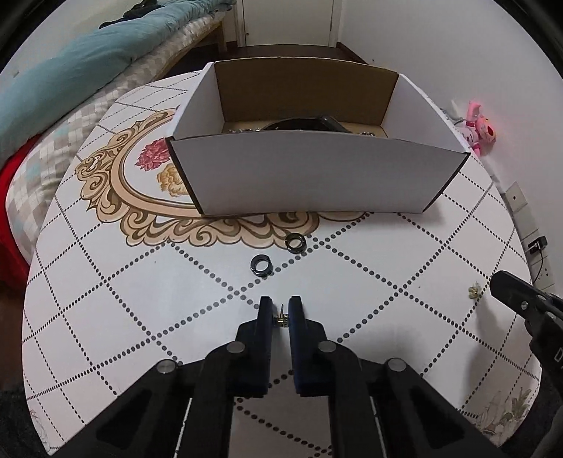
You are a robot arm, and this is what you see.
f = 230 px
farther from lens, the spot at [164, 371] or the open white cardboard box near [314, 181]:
The open white cardboard box near [314, 181]
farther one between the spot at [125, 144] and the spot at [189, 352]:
The spot at [125, 144]
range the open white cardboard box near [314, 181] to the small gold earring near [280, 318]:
8.3 centimeters
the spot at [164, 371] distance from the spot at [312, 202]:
12.9 centimeters
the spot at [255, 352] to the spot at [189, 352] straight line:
6.2 centimeters
